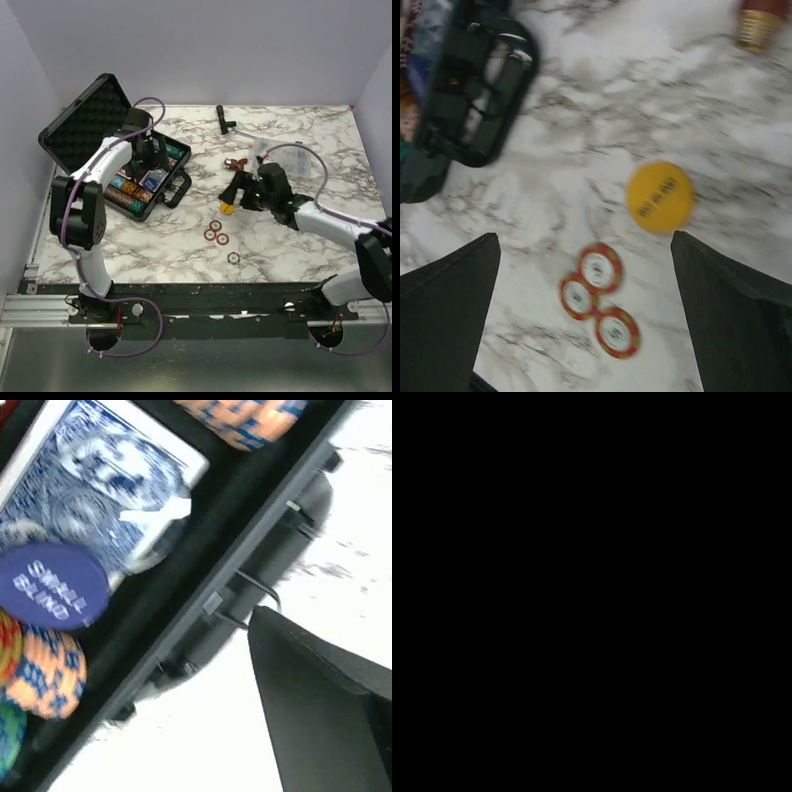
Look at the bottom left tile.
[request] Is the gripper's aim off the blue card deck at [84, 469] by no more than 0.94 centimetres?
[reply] no
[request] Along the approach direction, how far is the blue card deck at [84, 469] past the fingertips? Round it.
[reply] roughly 5 centimetres
